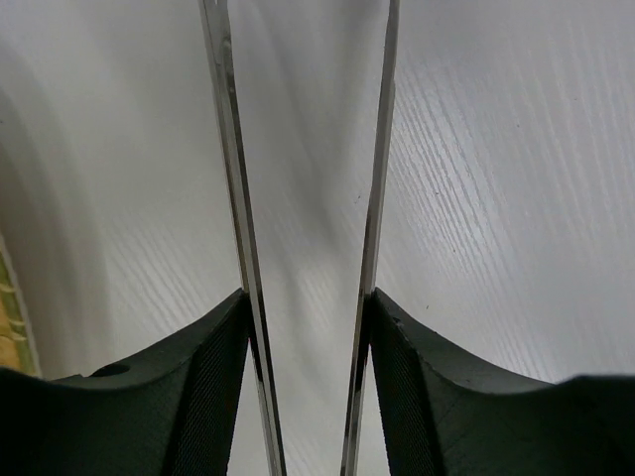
### Please report the distance between the lens and the spot at pixel x=136, y=76. No need to be exact.
Around 0.16 metres

### The spot at pixel x=57, y=449 or the spot at pixel x=215, y=110: which one is farther away from the camera?
The spot at pixel x=215, y=110

### need distance the spot at pixel x=133, y=201 to the spot at pixel x=215, y=110
No need to be exact.
Around 0.06 metres

